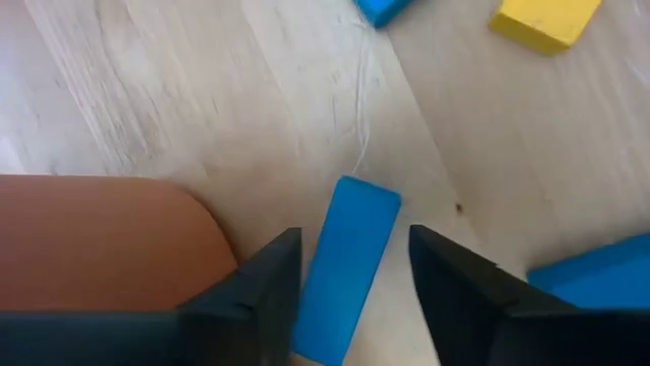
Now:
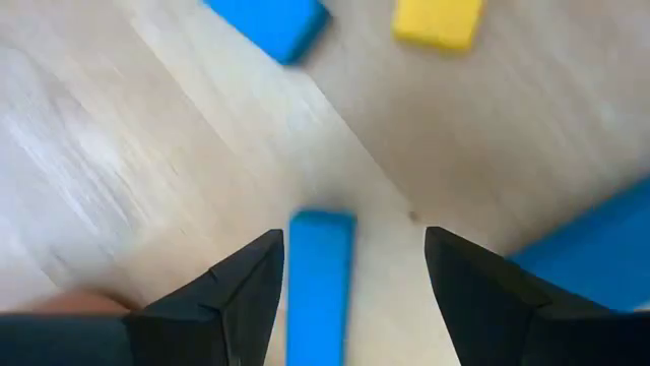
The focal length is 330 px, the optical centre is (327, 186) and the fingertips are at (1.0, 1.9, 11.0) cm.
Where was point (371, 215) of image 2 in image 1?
[415, 197]
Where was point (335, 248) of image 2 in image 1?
[378, 220]
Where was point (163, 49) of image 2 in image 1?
out of view
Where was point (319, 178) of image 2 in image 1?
[371, 149]
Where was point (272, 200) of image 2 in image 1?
[315, 160]
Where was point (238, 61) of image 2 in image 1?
[318, 10]
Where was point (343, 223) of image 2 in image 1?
[388, 198]
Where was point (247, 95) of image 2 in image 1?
[319, 47]
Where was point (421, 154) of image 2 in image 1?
[484, 147]
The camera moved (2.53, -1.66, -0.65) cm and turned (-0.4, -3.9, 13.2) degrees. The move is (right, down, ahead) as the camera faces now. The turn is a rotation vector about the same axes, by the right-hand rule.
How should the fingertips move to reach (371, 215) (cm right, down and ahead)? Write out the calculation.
Same point in image 1: (415, 197)
Lens distortion: small
With the camera's turn undone = (415, 197) rotated by (0.4, 3.9, -13.2) degrees = (439, 171)
Parallax in x = 439 - 371 = 68 px
Pixels from centre = 439 - 327 = 112 px
Depth = (focal length * move right - pixels from centre * move ahead) / parallax = (330 * 2.53 - 112 * (-0.65)) / 68 = (834.9 - (-72.8)) / 68 = 907.7 / 68 = 13.3 cm
Right of the camera = (x - centre x) * depth / focal length = (371 - 327) * 13.3 / 330 = 1.8 cm
Down from the camera = (y - centre y) * depth / focal length = (215 - 186) * 13.3 / 330 = 1.2 cm
Offset = (right, down, depth) - fingertips = (1.8, 1.2, 13.3) - (1.0, 1.9, 11.0) = (0.8, -0.7, 2.3) cm
Between the fingers? no
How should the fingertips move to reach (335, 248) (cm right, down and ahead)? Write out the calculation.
Same point in image 1: (378, 220)
Lens distortion: small
With the camera's turn undone = (378, 220) rotated by (0.4, 3.9, -13.2) degrees = (407, 203)
Parallax in x = 407 - 335 = 72 px
Pixels from centre = 407 - 327 = 80 px
Depth = (focal length * move right - pixels from centre * move ahead) / parallax = (330 * 2.53 - 80 * (-0.65)) / 72 = (834.9 - (-52)) / 72 = 886.9 / 72 = 12.3 cm
Right of the camera = (x - centre x) * depth / focal length = (335 - 327) * 12.3 / 330 = 0.3 cm
Down from the camera = (y - centre y) * depth / focal length = (248 - 186) * 12.3 / 330 = 2.3 cm
Offset = (right, down, depth) - fingertips = (0.3, 2.3, 12.3) - (1.0, 1.9, 11.0) = (-0.7, 0.4, 1.3) cm
Between the fingers? maybe
